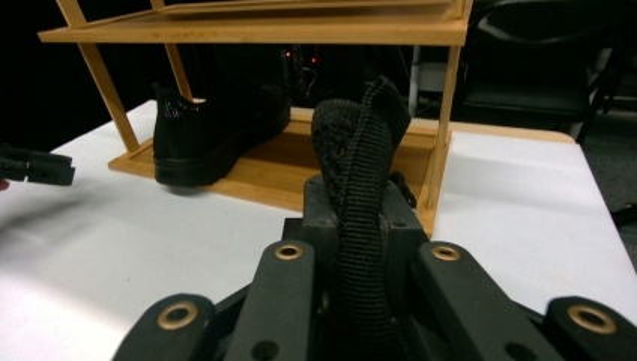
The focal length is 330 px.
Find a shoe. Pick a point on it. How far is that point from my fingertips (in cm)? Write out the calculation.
Where the fingertips would meet: pixel (343, 199), depth ≈ 11.2 cm
Shoe: pixel (206, 131), depth ≈ 40.1 cm
Ahead = object depth − fingertip depth = 40.1 − 11.2 = 28.9 cm
Right of the fingertips ≈ -14.6 cm
Down from the fingertips ≈ -6.6 cm
Distance = √(ahead² + right² + down²) = √(28.9² + (-14.6)² + (-6.6)²) = 33.0 cm
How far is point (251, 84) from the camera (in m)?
0.485
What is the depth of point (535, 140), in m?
0.456
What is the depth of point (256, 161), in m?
0.463
